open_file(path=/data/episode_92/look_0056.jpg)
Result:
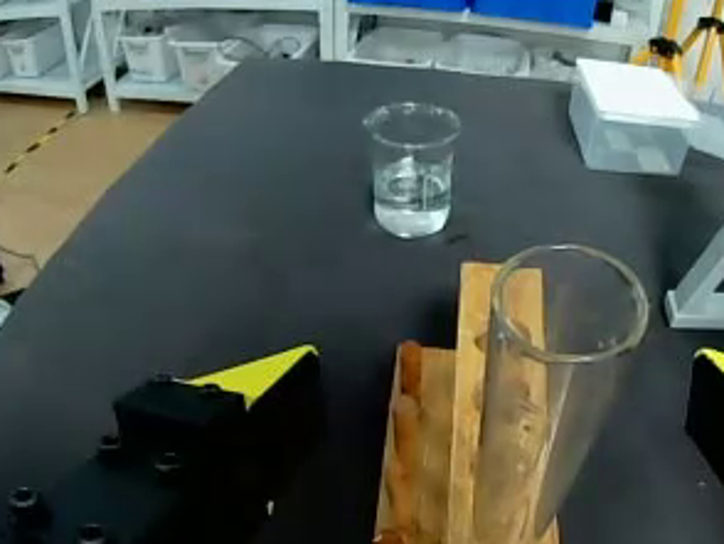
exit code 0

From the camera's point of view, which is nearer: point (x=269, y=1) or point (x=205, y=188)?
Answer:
Point (x=205, y=188).
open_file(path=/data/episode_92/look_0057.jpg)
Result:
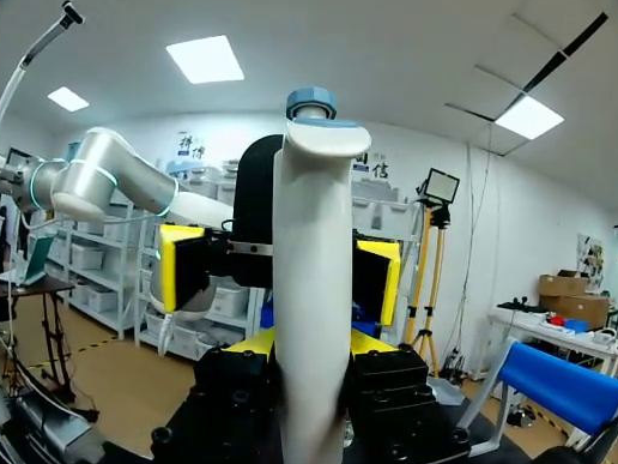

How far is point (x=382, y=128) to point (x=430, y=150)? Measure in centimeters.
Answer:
58 cm.
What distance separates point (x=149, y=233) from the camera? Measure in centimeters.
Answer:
218 cm.
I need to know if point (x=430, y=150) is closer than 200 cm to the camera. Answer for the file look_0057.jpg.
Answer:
No.
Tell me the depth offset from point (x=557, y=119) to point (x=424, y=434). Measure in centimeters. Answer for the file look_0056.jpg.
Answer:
-26 cm.
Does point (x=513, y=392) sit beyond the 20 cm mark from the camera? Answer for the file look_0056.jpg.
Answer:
No.
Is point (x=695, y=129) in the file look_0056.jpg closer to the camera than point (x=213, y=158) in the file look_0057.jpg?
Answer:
Yes.
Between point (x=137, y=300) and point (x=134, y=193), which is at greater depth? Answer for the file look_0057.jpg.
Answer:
Point (x=137, y=300).
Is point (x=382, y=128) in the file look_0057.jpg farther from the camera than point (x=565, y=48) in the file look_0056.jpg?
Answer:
Yes.
